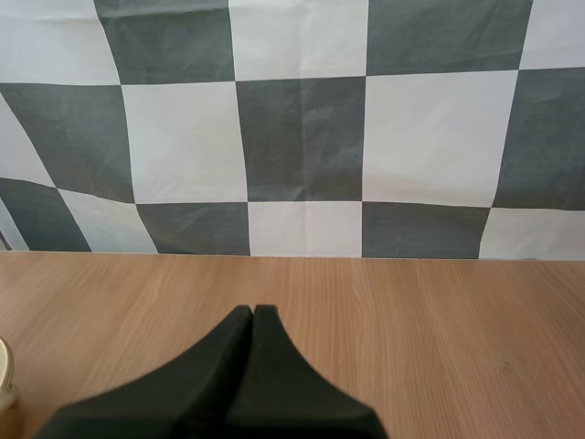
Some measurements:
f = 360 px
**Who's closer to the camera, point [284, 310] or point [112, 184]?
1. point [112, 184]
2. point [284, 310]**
2.

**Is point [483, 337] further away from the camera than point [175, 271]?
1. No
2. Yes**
1.

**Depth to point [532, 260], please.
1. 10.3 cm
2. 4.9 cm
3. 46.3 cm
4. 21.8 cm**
3.

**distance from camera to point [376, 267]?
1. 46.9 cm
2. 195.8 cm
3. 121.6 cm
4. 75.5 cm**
1.

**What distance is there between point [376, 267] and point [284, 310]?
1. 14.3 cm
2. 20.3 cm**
1.

